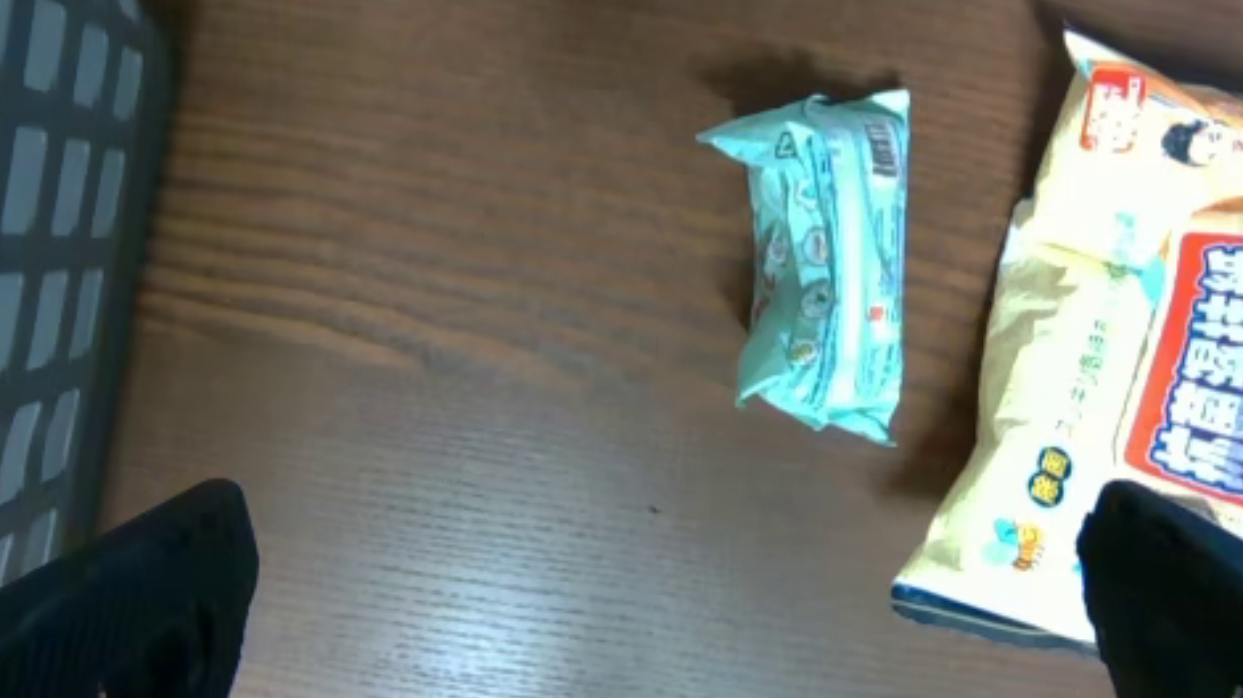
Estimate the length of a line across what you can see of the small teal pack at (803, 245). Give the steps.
True span ≈ 10.6 cm
Opposite edges: (803, 101), (803, 419)
Span in the image = 419 − 101 = 318 px
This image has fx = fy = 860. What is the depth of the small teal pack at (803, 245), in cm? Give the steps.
Depth = focal length × true span ÷ span in the image = 860 × 10.6 ÷ 318 = 28.7 cm
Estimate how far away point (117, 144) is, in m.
0.27
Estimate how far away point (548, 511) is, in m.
0.31
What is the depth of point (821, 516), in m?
0.32
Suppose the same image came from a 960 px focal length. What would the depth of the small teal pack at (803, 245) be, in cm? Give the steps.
Depth = focal length × true span ÷ span in the image = 960 × 10.6 ÷ 318 = 32.0 cm
